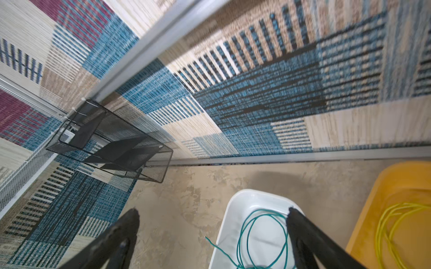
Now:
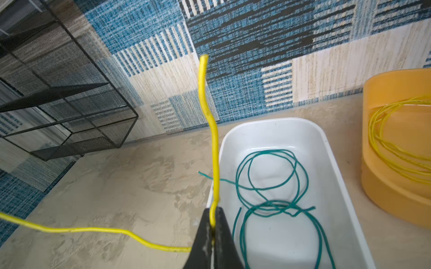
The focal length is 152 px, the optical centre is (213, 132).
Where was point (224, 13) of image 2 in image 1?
[223, 88]
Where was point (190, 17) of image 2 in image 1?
[195, 92]
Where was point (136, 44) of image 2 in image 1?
[160, 108]
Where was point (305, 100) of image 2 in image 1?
[327, 147]
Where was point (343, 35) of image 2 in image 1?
[368, 98]
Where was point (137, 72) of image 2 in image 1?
[166, 123]
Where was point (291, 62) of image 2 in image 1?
[303, 119]
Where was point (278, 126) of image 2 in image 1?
[277, 200]
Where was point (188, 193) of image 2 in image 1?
[207, 232]
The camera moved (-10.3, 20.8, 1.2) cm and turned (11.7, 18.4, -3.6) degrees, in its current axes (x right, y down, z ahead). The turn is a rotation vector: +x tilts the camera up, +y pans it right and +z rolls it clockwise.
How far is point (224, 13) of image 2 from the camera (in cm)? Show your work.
In image 1: (223, 88)
Lens distortion: small, but non-square pixels can throw off triangulation
Estimated depth: about 31.4 cm
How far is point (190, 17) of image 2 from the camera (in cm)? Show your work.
In image 1: (195, 92)
Lens distortion: small, but non-square pixels can throw off triangulation
Estimated depth: about 32.5 cm
